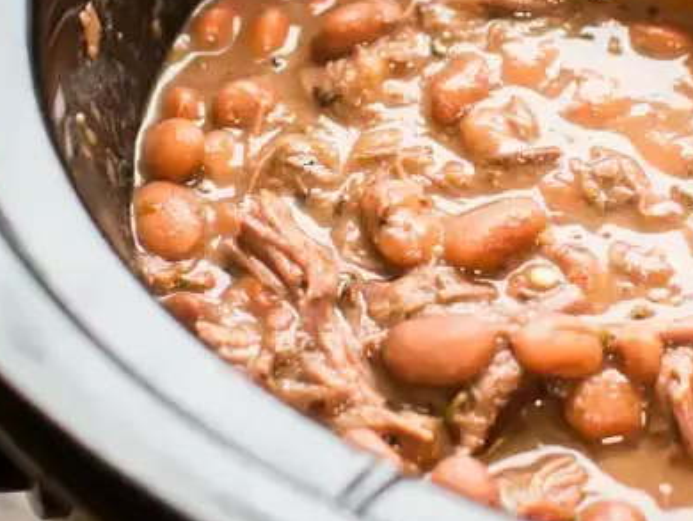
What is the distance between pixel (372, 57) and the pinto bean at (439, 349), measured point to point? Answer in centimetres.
6.7 cm
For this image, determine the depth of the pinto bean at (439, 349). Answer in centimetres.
36.6 cm
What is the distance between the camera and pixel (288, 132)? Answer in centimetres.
41.6 cm
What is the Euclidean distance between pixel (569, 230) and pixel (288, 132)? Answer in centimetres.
4.7 cm
